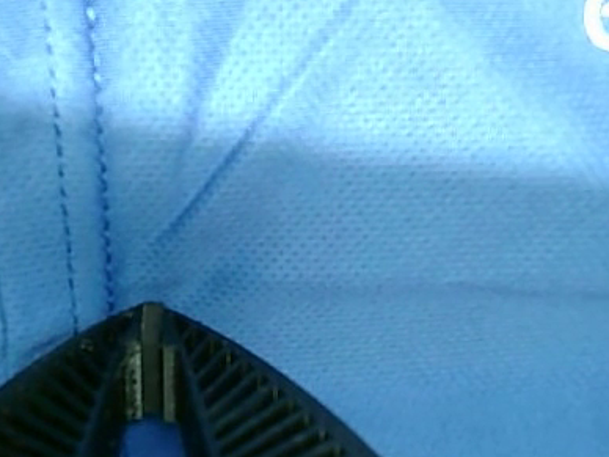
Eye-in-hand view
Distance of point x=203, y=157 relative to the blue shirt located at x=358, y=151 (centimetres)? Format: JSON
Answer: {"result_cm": 2.8}
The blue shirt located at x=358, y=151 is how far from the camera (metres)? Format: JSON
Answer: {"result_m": 0.129}
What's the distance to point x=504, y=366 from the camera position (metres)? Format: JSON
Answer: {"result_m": 0.154}
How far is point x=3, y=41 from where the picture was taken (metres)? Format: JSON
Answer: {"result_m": 0.103}
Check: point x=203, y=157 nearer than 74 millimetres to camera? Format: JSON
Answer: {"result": false}
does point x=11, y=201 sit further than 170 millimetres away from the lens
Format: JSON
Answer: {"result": false}
